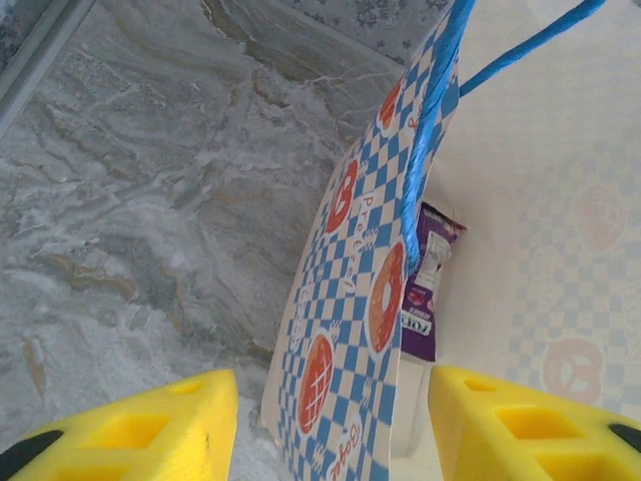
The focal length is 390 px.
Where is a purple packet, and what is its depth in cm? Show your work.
Pixel: (439, 230)
Endpoints: (411, 354), (443, 215)
Apparent span = √((443 − 411)² + (354 − 215)²) = 143 px
Real span ≈ 15.2 cm
Distance = focal length × real span / apparent span = 390 × 15.2 / 143 = 41.5 cm
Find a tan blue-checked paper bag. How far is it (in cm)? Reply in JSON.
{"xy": [328, 400], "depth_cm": 19.1}
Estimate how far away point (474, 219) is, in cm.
42.8
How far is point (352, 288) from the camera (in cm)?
20.2
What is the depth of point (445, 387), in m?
0.080
